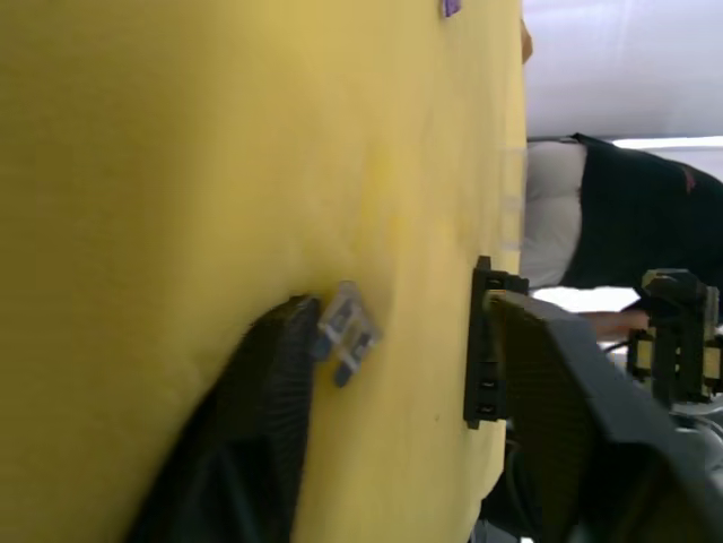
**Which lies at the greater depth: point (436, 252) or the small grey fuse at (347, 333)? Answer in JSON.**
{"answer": "point (436, 252)"}

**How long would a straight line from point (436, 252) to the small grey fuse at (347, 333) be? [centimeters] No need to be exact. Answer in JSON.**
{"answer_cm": 9}

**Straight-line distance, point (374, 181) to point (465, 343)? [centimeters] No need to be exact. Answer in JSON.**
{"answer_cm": 17}

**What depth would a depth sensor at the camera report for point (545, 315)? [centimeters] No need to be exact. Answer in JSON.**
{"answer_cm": 7}

